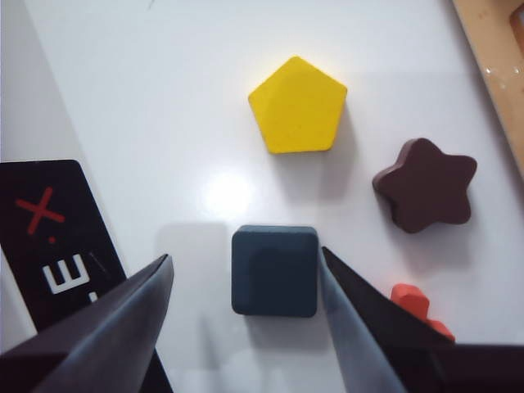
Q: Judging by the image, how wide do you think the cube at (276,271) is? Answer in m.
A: Approx. 0.032 m.
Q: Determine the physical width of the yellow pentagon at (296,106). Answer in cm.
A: Approx. 3.3 cm.
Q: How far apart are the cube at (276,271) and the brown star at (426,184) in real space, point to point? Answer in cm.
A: Approx. 6.2 cm.
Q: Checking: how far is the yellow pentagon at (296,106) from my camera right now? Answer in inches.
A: Approx. 5.2 in.
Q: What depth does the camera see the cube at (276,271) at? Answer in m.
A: Approx. 0.139 m.
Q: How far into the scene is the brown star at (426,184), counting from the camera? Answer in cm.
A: Approx. 13.1 cm.
